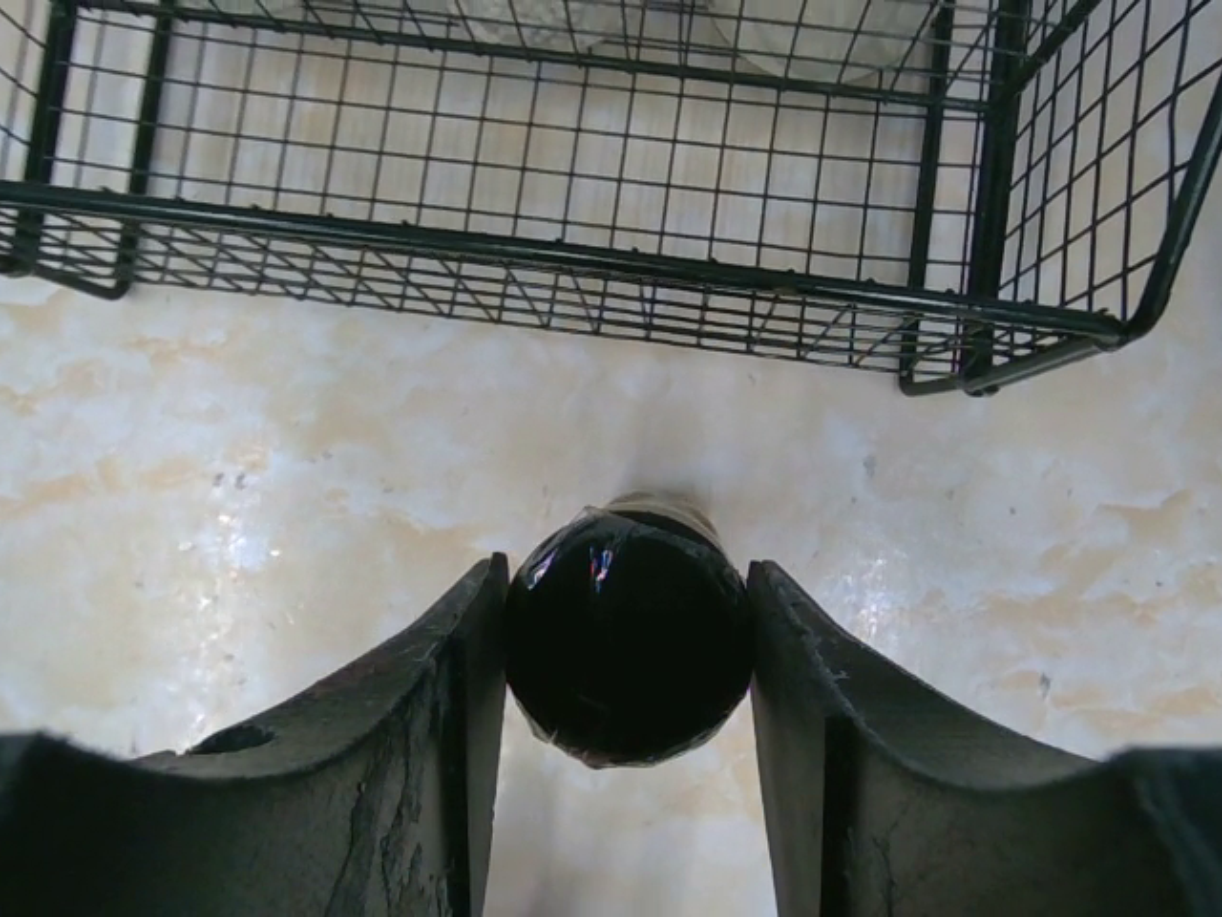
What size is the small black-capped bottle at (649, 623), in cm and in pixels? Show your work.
True size ~ 3.9 cm
Edge pixels: (518, 698), (737, 573)
Apparent size = sqrt((737 - 518)**2 + (698 - 573)**2) = 252 px
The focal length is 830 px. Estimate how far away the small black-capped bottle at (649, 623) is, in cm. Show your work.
Depth = focal length * true size / apparent size = 830 * 3.9 / 252 = 12.8 cm
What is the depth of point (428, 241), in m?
0.136
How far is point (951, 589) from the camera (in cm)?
24.8
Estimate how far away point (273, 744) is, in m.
0.071
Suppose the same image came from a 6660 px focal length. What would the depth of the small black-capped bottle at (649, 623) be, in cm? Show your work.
Depth = focal length * true size / apparent size = 6660 * 3.9 / 252 = 103.1 cm
